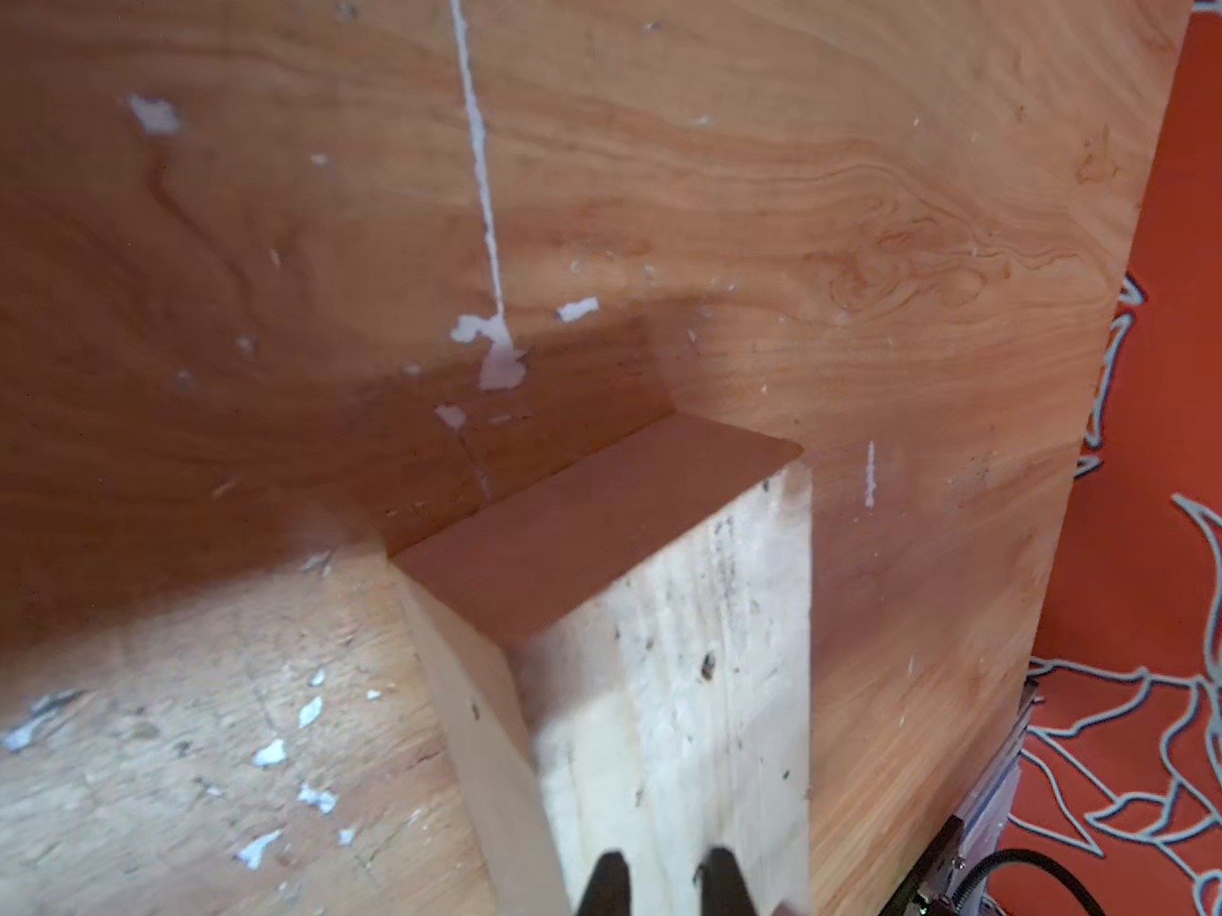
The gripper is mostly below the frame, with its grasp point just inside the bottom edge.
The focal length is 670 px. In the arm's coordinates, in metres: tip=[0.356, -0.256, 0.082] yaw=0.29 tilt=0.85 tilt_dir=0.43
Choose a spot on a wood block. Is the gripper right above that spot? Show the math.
Wood block: pixel (606, 607)
Where the gripper would land: (559, 799)
Error right in the picture: about 0.011 m
Error up in the picture: about 0.030 m
Picture right, in the arm's axes = (cos(yaw), sin(yaw)) = (cos(0.29), sin(0.29)) = (0.958, 0.286)
Picture up, in the arm's axes = (-sin(yaw), cos(yaw)) = (-0.286, 0.958)
Move = error right * picture right + error up * picture up = 0.011 * (0.958, 0.286) + 0.030 * (-0.286, 0.958) = (0.002, 0.032) m
Goal = tip + move = (0.356, -0.256) + (0.002, 0.032) = (0.358, -0.224) m
Length of the move = sqrt(0.002^2 + 0.032^2) = 0.032 m
Lined up (within 0.02 m)? 0.032 >= 0.02, so no
